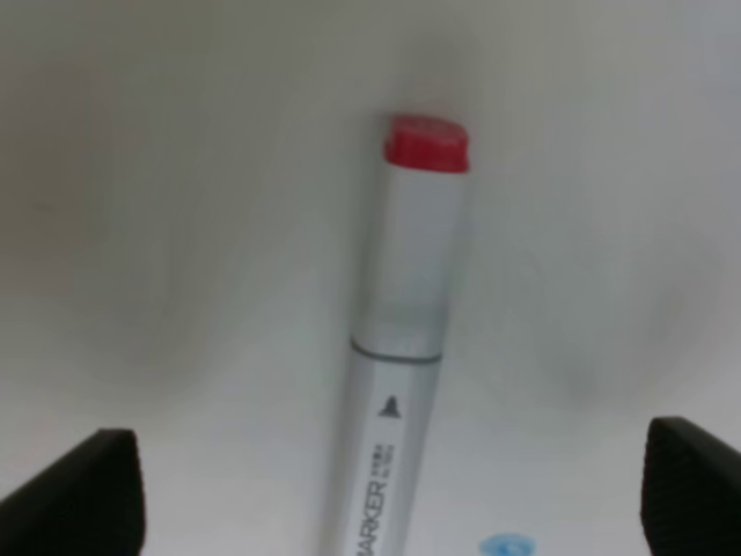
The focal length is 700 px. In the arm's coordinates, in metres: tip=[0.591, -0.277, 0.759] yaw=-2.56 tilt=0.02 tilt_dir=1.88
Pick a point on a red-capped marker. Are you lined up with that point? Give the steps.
Red-capped marker: pixel (400, 349)
Going straight down, the gripper lands at: (395, 415)
Error right in the picture ~ 0.001 m
Error up in the picture ~ 0.014 m
Picture right, in the arm's axes = (cos(yaw), sin(yaw)) = (cos(-2.56), sin(-2.56)) = (-0.836, -0.549)
Picture up, in the arm's axes = (-sin(yaw), cos(yaw)) = (0.549, -0.836)
Move = error right * picture right + error up * picture up = 0.001 * (-0.836, -0.549) + 0.014 * (0.549, -0.836) = (0.007, -0.012) m
Target = tip + move = (0.591, -0.277) + (0.007, -0.012) = (0.598, -0.289) m
Length of the move = sqrt(0.007**2 + (-0.012)**2) = 0.014 m
Lined up (within 0.02 m)? 0.014 < 0.02, so yes
